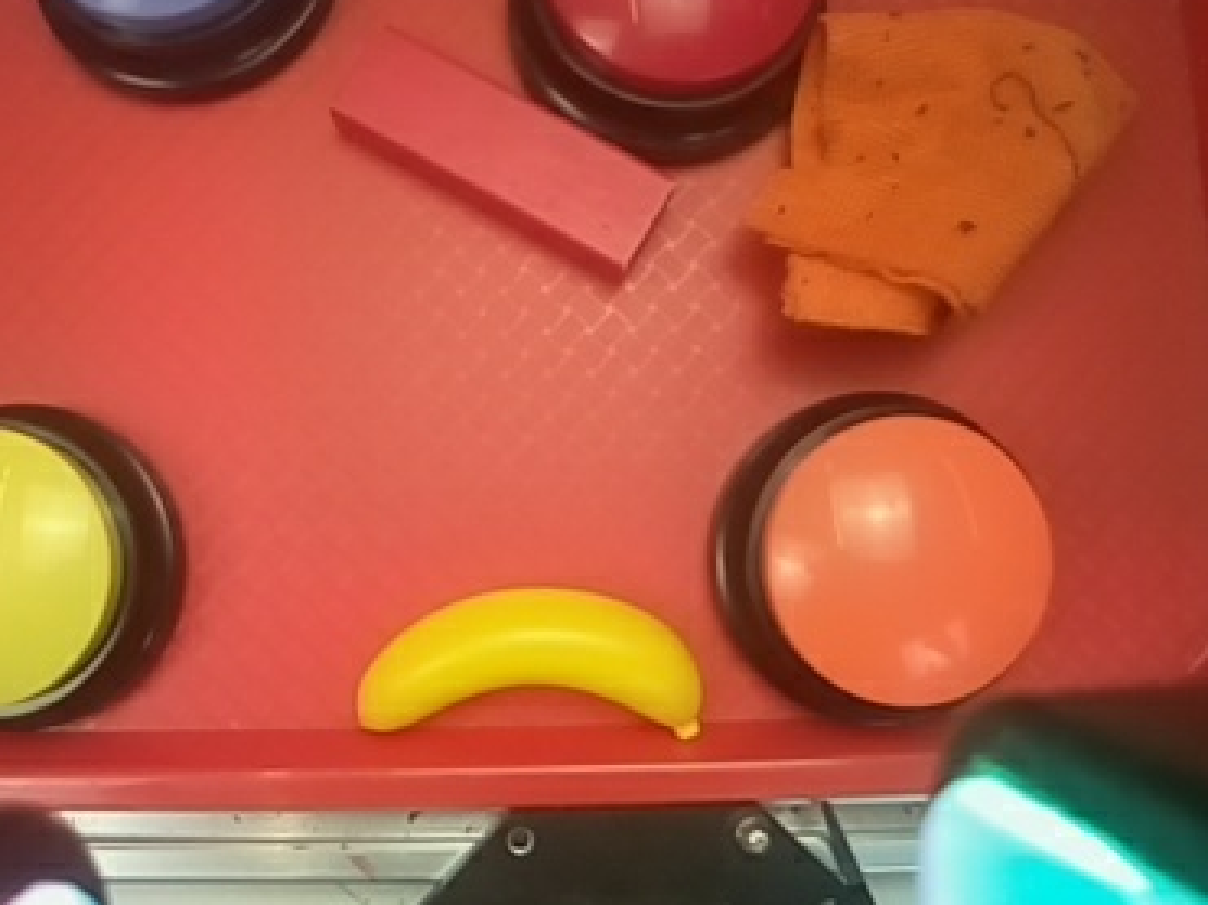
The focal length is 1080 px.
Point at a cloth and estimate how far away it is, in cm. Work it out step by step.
Pixel: (945, 167)
Opposite edges: (788, 127), (1056, 219)
Size in the image = √((1056 − 788)² + (219 − 127)²) = 283 px
Actual size ≈ 7.8 cm
Distance from the camera = focal length × actual size ÷ size in the image = 1080 × 7.8 ÷ 283 = 29.8 cm
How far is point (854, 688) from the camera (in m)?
0.27
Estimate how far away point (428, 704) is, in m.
0.29
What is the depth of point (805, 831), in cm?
29.6
